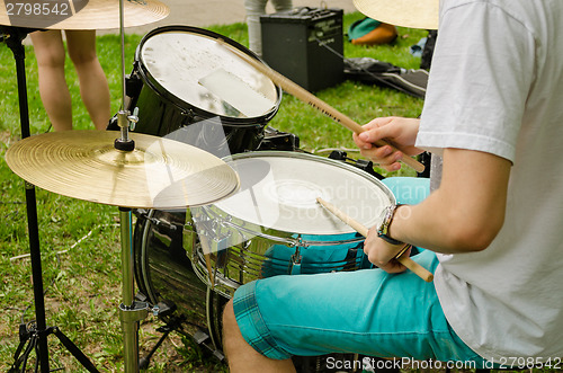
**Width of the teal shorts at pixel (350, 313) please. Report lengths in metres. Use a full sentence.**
The real width of the teal shorts at pixel (350, 313) is roughly 0.33 m.

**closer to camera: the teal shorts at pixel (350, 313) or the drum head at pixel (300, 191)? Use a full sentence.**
In the comparison between the teal shorts at pixel (350, 313) and the drum head at pixel (300, 191), the closer to the camera is the teal shorts.

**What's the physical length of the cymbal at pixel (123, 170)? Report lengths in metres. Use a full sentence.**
The real-world length of the cymbal at pixel (123, 170) comes to approximately 0.38 m.

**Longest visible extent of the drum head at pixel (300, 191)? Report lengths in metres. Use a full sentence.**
Taking its longest dimension, the drum head at pixel (300, 191) measures about 0.33 m.

